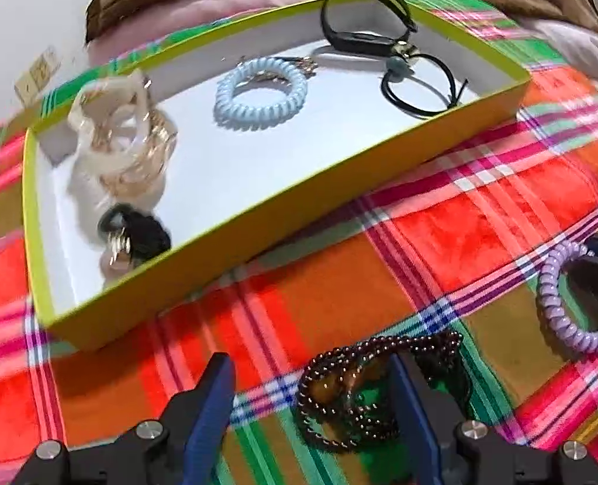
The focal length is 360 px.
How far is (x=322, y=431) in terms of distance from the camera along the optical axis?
110 millimetres

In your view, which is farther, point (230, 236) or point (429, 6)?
point (429, 6)

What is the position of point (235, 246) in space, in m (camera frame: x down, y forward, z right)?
(0.001, 0.131, -0.024)

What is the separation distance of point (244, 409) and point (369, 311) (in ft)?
0.19

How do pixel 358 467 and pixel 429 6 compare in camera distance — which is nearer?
pixel 358 467

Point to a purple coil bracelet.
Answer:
(566, 304)

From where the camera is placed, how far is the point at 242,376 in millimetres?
123

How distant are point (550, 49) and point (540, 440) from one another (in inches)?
14.10

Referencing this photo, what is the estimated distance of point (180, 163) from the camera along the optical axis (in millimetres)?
179

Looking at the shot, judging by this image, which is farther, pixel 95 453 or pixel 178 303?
pixel 178 303

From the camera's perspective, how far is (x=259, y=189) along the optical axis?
16.6cm

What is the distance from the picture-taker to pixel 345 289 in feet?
0.46

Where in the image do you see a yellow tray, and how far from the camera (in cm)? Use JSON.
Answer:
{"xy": [291, 210], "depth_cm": 13.5}

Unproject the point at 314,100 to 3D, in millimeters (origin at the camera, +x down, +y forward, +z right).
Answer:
(-83, 199, 9)

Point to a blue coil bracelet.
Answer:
(261,92)

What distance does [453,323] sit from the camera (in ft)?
0.41

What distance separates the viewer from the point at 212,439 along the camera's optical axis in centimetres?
8.5

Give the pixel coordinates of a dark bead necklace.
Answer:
[356, 403]

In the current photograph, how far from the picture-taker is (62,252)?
153 millimetres

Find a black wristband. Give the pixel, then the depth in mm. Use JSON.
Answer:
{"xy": [362, 12], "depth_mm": 244}

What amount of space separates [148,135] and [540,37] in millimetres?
577

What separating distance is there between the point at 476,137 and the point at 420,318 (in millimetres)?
120
